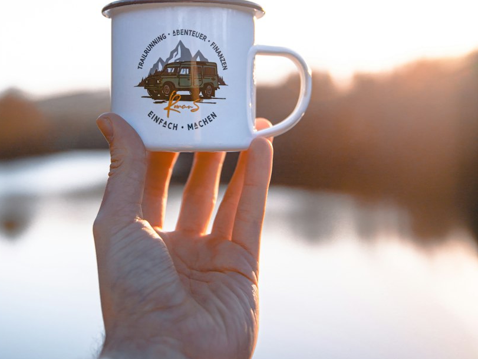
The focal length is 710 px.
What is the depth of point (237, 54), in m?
0.40
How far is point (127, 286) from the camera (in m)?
0.35
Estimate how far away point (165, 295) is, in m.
0.35
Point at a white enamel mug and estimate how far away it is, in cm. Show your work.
Position in the image: (191, 71)
Edges: (102, 11), (292, 124)
Span in pixels = sqrt((292 - 102)^2 + (124 - 11)^2) = 221 px
True span: about 12.2 cm
Distance = focal length * true span / span in pixels = 710 * 12.2 / 221 = 39.2 cm
